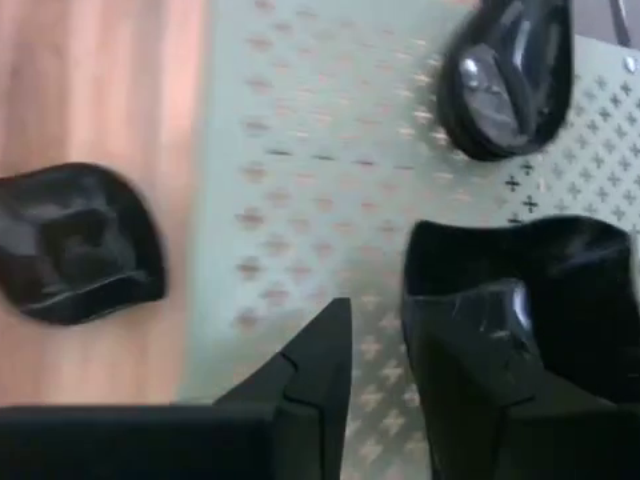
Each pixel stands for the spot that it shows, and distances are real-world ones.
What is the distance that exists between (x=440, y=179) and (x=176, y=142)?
19.7 centimetres

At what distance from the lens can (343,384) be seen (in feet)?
0.265

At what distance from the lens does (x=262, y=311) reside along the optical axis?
0.446 feet

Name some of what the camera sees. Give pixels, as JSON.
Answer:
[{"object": "square black plate", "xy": [540, 300]}]

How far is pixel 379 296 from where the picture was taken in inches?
5.86

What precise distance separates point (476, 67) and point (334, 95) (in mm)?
53

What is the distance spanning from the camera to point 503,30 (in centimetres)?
15.9

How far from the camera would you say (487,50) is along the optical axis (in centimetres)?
15.8

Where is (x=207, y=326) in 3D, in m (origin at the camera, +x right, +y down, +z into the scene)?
(-0.033, 0.025, 0.130)

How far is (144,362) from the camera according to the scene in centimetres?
26.1

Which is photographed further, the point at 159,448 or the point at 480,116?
the point at 480,116

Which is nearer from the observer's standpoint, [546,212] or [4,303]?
[546,212]

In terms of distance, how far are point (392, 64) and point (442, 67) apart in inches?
0.87

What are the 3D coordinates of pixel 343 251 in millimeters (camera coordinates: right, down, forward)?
(8, 4, 149)

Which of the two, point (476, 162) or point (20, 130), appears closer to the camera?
point (476, 162)

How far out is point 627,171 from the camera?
0.647 feet

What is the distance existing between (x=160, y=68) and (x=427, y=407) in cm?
29.4

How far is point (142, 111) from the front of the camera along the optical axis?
0.294 m
